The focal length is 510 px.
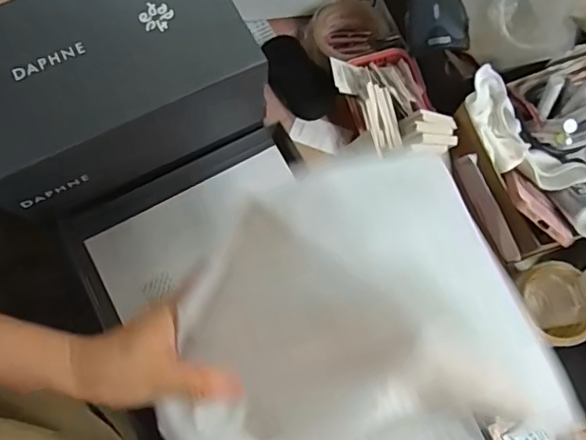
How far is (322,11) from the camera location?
2.280 feet

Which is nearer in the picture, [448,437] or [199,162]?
[448,437]

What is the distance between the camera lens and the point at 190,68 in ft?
1.639

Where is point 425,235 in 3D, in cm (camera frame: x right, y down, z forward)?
(8.7, 1.1, 34.0)

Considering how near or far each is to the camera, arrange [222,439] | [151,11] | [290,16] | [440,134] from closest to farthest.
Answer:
[222,439] < [151,11] < [440,134] < [290,16]

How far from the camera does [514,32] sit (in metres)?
0.548

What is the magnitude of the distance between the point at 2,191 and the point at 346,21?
1.611ft

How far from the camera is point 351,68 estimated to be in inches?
26.05

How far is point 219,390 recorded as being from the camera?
0.352 m

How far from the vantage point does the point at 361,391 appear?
35.0 cm

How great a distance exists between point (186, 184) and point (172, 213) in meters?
0.041

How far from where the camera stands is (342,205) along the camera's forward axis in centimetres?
33.8

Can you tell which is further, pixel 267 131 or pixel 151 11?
pixel 267 131

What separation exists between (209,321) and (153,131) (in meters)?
0.255

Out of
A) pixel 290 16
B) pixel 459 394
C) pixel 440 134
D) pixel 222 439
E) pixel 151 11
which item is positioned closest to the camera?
pixel 459 394

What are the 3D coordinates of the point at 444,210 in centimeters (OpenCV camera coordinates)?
(9.8, -0.6, 33.7)

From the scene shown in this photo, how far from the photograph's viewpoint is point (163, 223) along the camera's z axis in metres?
0.649

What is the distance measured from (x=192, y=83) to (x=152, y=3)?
0.094 m

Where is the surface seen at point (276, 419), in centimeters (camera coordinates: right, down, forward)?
(-1.2, 13.9, 35.4)

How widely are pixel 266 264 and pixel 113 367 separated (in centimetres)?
12.2

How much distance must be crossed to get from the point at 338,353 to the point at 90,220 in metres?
0.397

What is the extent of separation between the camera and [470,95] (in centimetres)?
57.0

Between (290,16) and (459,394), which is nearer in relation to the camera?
(459,394)
